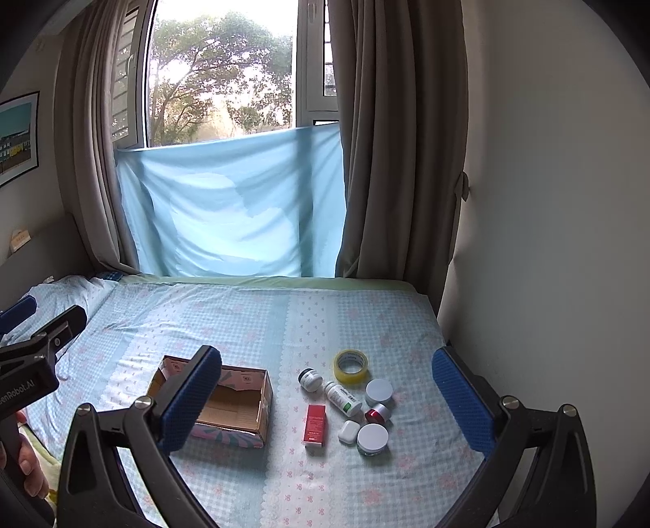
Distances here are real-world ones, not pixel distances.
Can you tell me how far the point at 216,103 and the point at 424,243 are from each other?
1.165 meters

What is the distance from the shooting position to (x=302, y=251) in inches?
50.02

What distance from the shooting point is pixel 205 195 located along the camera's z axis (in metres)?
1.085

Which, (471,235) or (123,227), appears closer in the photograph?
(471,235)

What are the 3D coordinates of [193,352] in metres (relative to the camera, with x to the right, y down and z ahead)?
(-0.432, 0.246, 0.709)

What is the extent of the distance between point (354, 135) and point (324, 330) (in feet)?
2.247

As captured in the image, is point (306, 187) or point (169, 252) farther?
point (169, 252)

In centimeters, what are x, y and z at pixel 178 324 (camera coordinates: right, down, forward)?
(-55.8, 17.6, 81.3)

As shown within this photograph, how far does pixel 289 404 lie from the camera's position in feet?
1.925

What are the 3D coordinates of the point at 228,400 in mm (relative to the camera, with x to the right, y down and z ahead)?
(-264, 332, 581)

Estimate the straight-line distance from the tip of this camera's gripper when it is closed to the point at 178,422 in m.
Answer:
0.084

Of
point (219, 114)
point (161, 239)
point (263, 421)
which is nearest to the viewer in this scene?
point (263, 421)

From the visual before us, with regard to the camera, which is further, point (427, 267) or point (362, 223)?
point (427, 267)

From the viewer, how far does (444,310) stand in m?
1.038

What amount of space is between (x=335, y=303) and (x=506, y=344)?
2.037 ft

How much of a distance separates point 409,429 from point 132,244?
162.1 centimetres

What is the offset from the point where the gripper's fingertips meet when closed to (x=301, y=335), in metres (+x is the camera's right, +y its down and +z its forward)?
(-0.080, 0.152, 0.664)

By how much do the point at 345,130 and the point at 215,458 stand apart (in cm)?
109.5

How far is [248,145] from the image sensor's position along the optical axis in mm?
970

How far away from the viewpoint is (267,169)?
1.031 m

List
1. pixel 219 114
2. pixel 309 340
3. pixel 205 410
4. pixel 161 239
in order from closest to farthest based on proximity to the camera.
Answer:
pixel 205 410
pixel 309 340
pixel 219 114
pixel 161 239

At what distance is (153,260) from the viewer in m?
1.295

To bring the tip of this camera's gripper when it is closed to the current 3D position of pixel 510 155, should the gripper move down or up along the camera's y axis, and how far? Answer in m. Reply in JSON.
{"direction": "up", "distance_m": 0.404}

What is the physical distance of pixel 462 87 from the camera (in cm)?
59.9

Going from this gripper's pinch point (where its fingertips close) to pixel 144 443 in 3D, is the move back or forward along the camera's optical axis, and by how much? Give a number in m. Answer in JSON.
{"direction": "back", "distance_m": 0.084}

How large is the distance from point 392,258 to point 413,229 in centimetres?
15.5

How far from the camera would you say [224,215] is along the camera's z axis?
1.149m
